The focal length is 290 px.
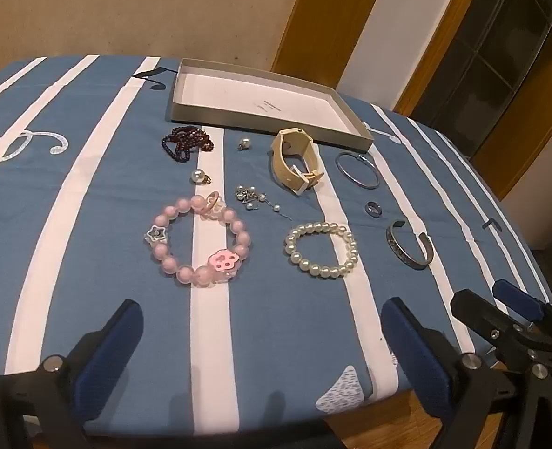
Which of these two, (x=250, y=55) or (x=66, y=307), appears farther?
(x=250, y=55)

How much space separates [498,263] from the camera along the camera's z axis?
0.378 meters

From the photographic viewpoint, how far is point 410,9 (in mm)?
481

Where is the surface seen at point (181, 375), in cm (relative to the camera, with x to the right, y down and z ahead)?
(-5.9, 9.5, 15.6)

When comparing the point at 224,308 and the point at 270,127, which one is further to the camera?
the point at 270,127

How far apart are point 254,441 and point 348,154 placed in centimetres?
43.0

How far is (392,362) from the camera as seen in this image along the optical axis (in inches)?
8.18

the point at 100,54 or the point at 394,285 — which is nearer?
the point at 394,285

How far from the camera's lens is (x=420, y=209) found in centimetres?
38.3

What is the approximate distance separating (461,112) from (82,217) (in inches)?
58.86

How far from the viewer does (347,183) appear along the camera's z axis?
0.357 meters

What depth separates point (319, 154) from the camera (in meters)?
0.382

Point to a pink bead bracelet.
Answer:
[198,243]

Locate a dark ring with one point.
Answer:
(373, 209)

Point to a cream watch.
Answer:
[296,161]

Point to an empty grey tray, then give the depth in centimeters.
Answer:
(265, 124), 35.6 centimeters

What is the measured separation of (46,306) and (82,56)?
53.1 cm

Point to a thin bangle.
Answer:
(357,171)

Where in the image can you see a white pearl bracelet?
(321, 250)

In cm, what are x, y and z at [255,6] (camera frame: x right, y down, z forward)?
(-3.6, -45.1, 46.4)

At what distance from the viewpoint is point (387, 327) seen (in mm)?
104

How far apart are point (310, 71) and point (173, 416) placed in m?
0.667

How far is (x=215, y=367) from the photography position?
0.547ft
